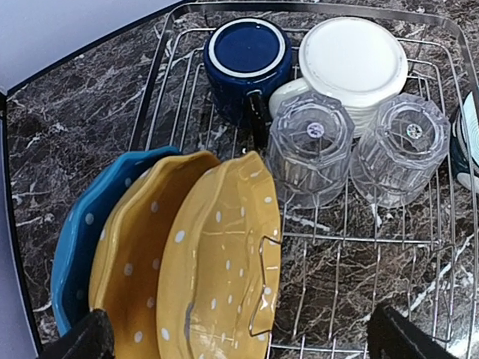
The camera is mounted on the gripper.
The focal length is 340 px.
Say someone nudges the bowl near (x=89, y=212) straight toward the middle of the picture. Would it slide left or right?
Right.
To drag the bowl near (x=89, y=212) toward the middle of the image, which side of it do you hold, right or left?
Right.
